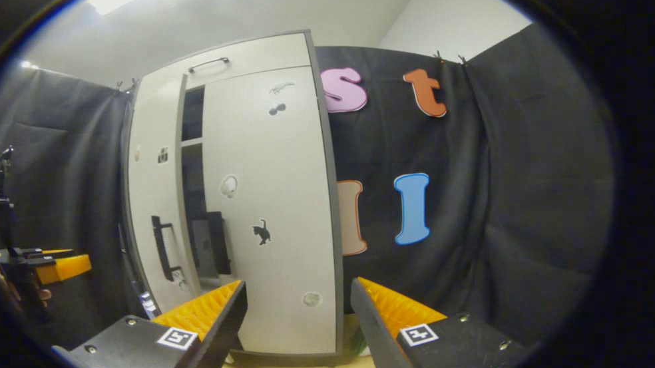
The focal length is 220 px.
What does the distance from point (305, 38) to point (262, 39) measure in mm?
113

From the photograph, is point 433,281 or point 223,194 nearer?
point 223,194

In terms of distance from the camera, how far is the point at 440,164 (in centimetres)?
79.6

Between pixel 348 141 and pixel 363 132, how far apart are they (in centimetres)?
7.2

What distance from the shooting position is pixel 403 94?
0.793 meters

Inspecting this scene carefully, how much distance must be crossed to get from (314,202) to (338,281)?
0.631 ft

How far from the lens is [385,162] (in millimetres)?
783

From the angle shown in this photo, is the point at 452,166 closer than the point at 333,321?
No

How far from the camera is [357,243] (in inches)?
30.79

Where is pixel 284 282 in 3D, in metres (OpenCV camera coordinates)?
(-0.082, 0.226, 0.385)

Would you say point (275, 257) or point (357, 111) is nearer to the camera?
point (275, 257)

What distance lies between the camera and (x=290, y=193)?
394 mm

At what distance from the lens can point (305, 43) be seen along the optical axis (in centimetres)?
42.7

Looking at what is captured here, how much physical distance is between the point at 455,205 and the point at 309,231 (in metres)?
0.701

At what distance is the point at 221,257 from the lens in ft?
1.163

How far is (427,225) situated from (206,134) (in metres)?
0.835

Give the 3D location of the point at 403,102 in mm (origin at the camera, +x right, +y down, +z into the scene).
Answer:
(321, -378, 791)

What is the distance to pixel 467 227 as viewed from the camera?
790 millimetres

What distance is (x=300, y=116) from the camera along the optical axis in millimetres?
403

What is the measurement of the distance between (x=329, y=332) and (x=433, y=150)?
80.1 cm

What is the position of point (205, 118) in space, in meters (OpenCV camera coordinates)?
(-0.257, -0.166, 0.388)
